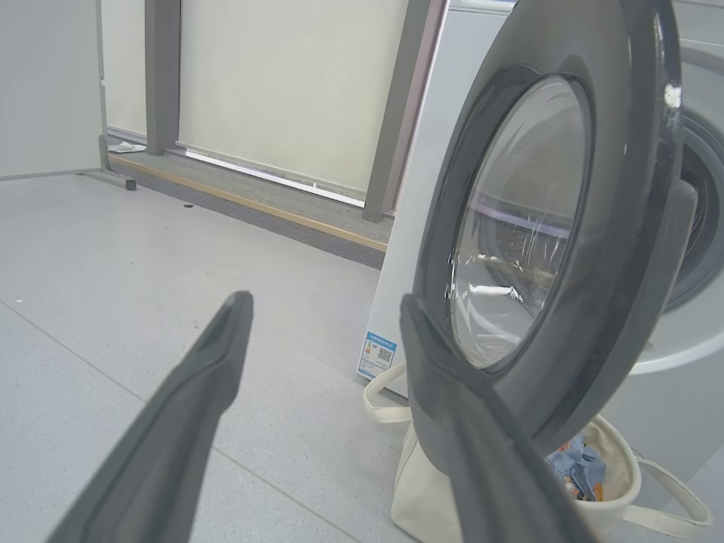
Of the two, the surface at [722, 308] and the surface at [185, 58], the one nearest the camera is the surface at [722, 308].
Of the two, the surface at [24, 302] and the surface at [142, 162], the one nearest the camera is the surface at [24, 302].
Of the two, the surface at [332, 494] and the surface at [253, 223], the one nearest the camera is the surface at [332, 494].
Between the surface at [722, 308] and the surface at [108, 200], the distance is 1.8 meters.
Looking through the camera, the surface at [108, 200] is about 1.4 meters away.
The vector from the surface at [253, 223] to the surface at [185, 58] has a length of 1.0 meters.
